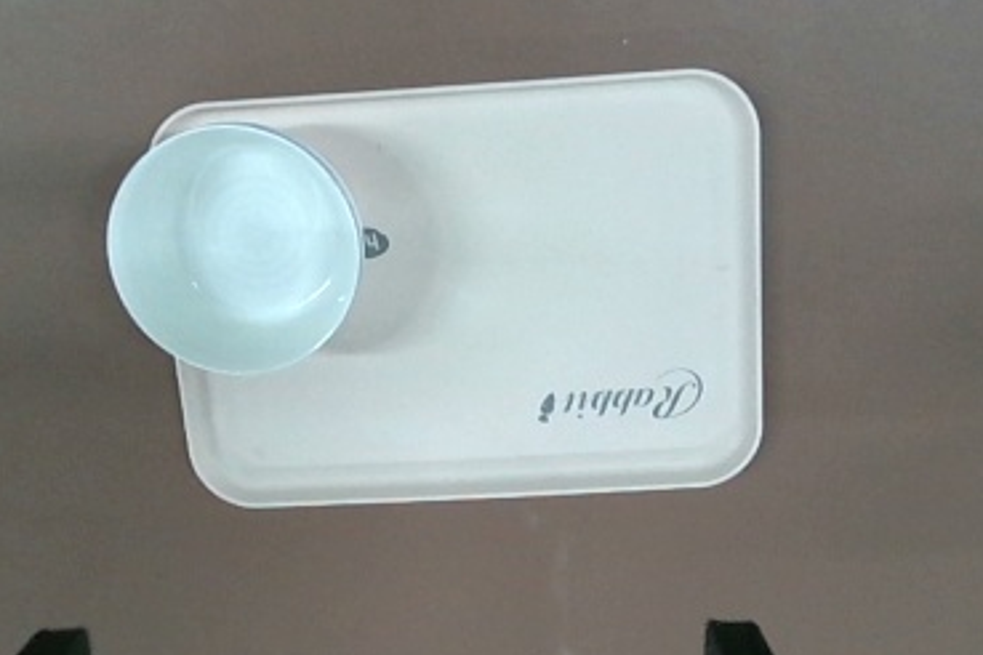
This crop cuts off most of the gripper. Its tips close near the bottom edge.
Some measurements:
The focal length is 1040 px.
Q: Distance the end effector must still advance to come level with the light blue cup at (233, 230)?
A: 36.1cm
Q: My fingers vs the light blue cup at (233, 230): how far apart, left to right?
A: left 10.9cm
